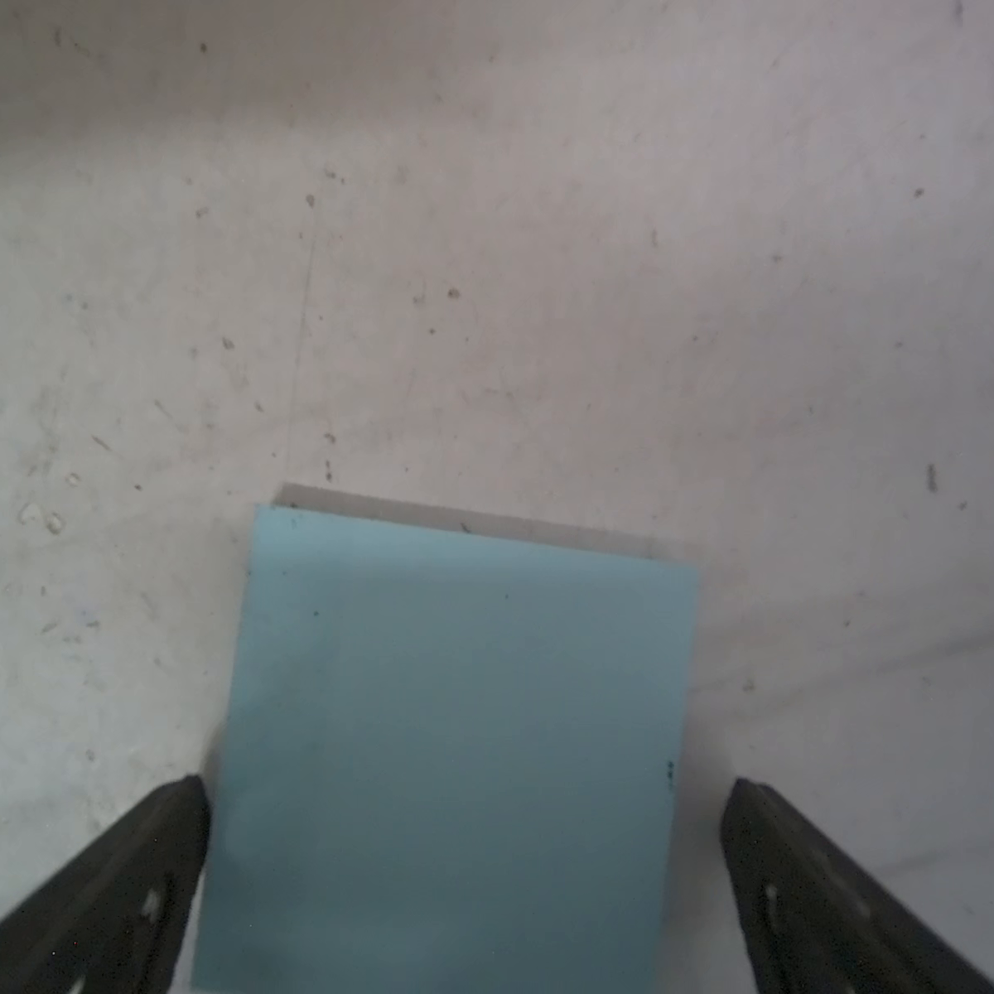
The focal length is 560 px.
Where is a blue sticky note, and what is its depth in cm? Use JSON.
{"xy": [455, 722], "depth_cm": 9.6}
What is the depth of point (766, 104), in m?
0.10
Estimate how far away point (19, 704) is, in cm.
10.0
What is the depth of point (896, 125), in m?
0.10
